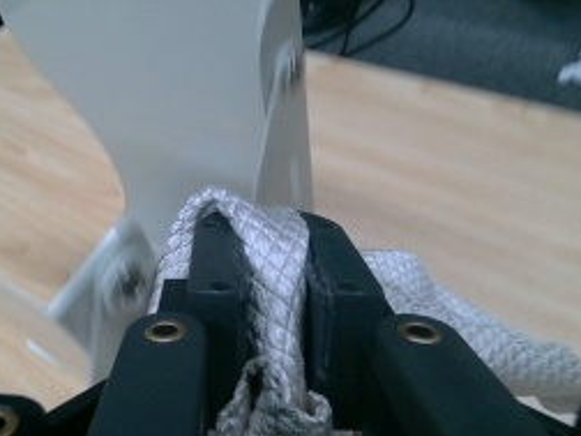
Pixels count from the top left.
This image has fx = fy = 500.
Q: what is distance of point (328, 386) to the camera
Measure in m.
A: roughly 0.081 m
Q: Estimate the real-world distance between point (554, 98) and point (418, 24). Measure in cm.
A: roughly 44.0 cm
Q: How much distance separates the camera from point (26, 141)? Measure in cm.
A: roughly 35.6 cm
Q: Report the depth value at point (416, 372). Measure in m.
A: roughly 0.065 m
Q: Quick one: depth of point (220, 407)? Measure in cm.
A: roughly 7.7 cm
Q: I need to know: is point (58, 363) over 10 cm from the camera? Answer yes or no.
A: yes
